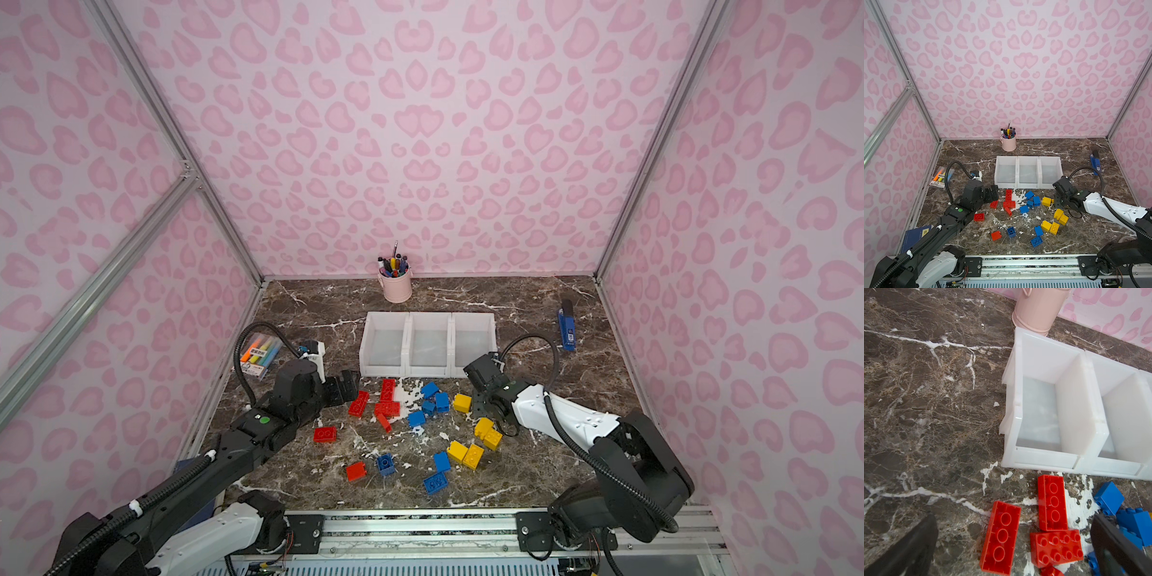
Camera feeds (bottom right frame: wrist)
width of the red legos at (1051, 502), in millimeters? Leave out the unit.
37

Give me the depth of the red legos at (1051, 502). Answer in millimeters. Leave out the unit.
221

